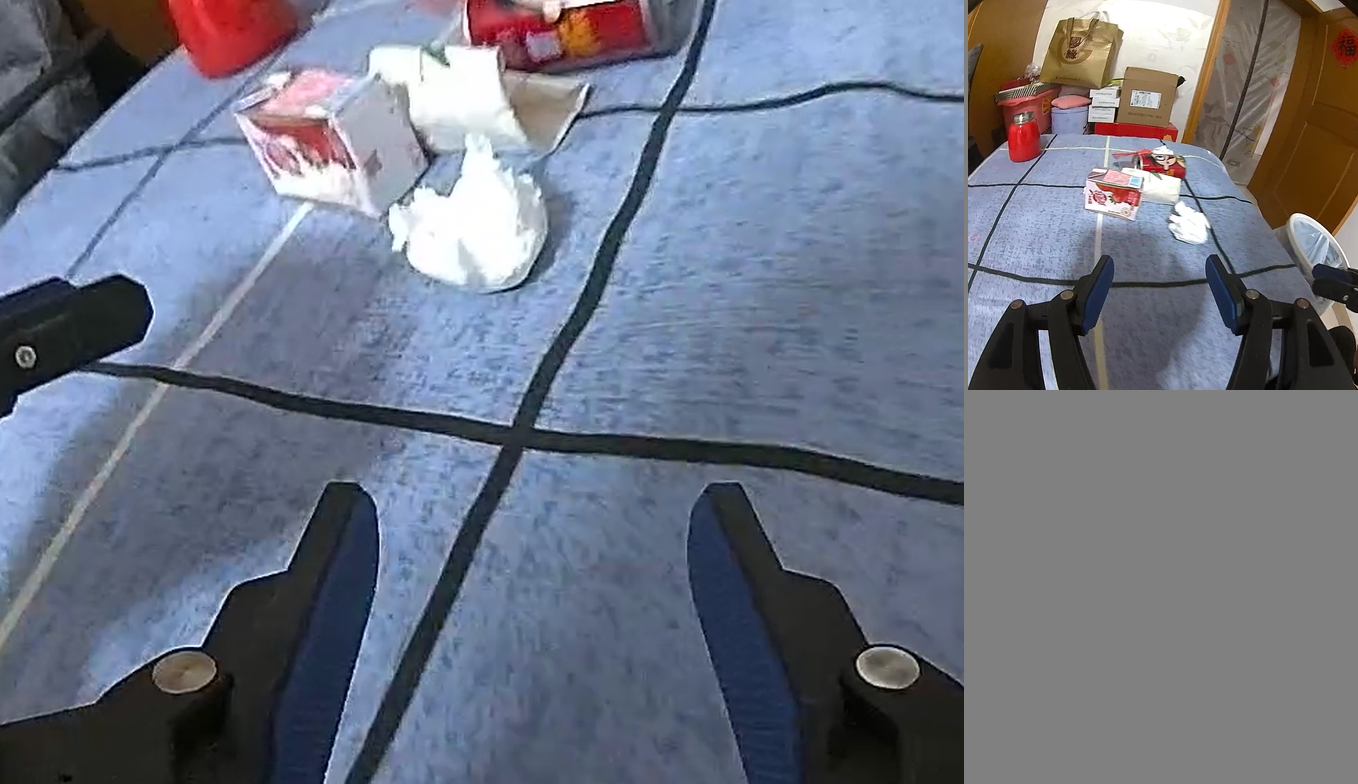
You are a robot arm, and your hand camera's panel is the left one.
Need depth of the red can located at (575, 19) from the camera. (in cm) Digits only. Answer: 34.1
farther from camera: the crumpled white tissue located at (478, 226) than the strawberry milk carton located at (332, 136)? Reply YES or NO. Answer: NO
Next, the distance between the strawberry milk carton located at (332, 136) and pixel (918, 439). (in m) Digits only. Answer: 0.243
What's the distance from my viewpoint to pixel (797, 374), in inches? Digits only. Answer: 8.4
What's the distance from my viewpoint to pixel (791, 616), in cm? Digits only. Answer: 8.7
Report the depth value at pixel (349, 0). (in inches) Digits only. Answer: 22.4
